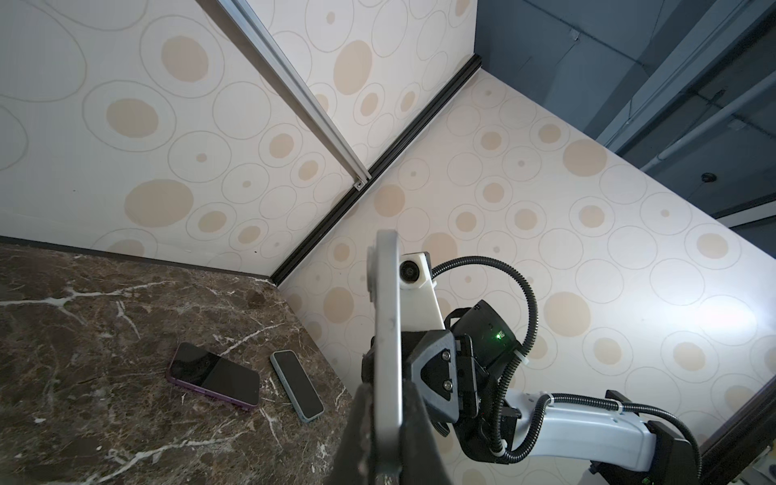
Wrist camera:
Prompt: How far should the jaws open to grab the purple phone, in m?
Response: 0.061

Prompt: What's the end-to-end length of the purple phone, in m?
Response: 0.143

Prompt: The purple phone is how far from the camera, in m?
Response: 0.421

